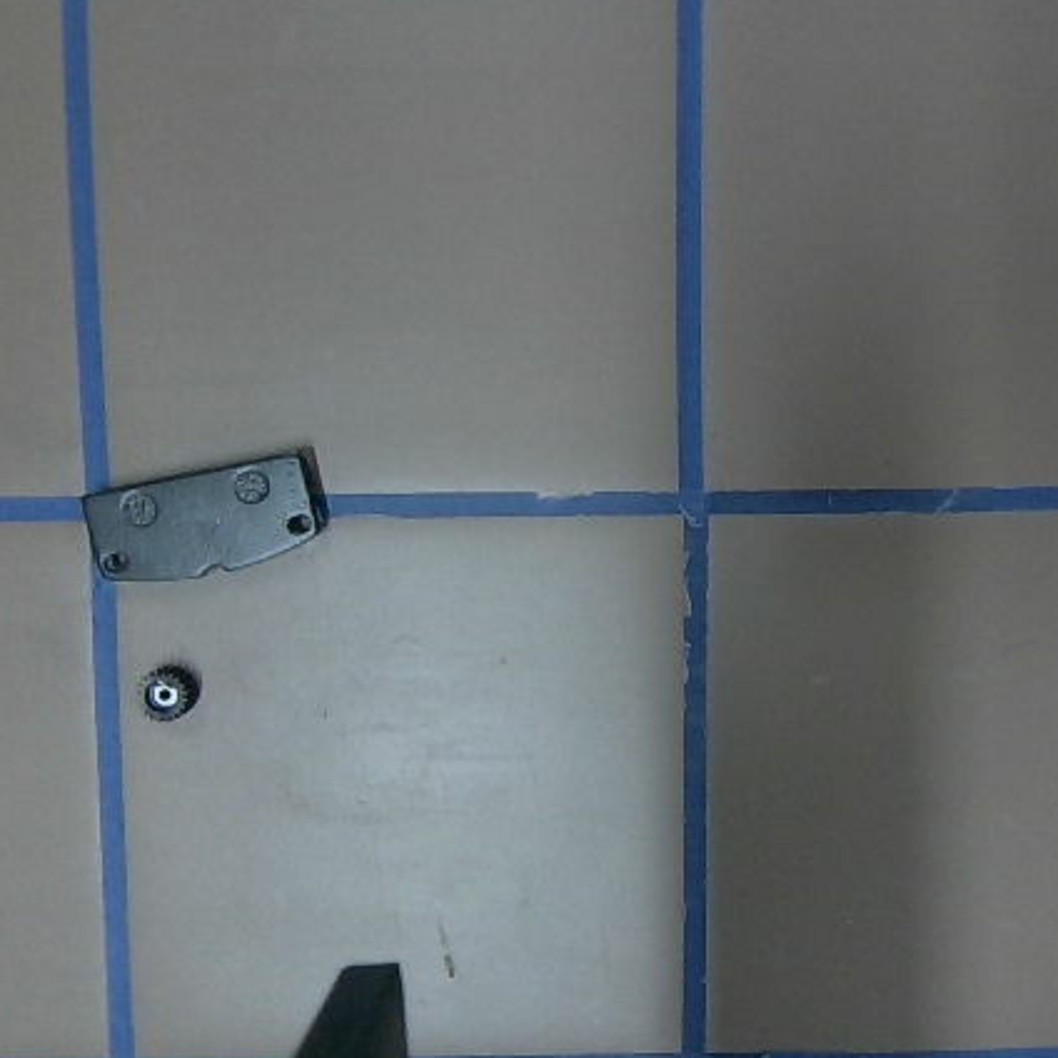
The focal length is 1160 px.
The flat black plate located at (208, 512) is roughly 4 centimeters across.
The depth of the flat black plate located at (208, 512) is 46 centimeters.
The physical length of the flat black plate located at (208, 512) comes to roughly 9 centimeters.
